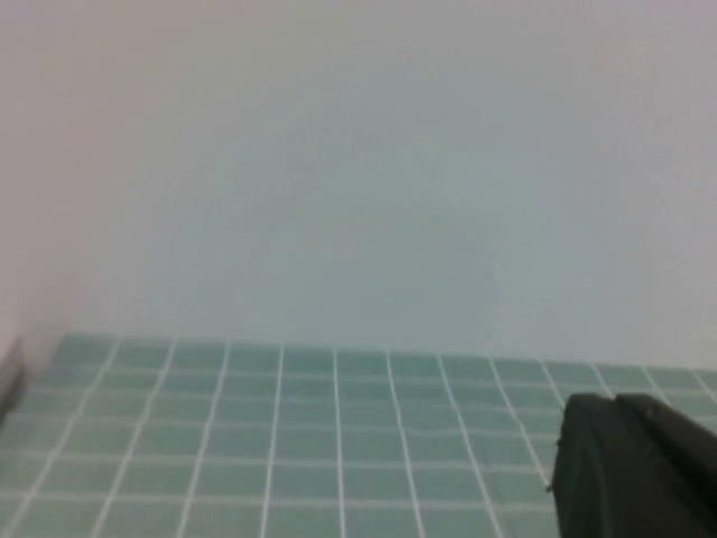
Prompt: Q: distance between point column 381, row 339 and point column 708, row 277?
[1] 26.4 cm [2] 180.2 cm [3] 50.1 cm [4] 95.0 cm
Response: [1] 26.4 cm

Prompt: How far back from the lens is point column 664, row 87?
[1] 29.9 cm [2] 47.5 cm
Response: [2] 47.5 cm

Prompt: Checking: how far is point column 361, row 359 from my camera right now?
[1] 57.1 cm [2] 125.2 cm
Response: [1] 57.1 cm

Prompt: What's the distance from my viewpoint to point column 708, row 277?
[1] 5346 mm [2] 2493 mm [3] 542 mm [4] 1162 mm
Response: [3] 542 mm

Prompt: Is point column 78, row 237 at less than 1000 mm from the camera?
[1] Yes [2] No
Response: [1] Yes

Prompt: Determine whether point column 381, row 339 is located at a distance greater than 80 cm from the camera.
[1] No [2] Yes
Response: [1] No

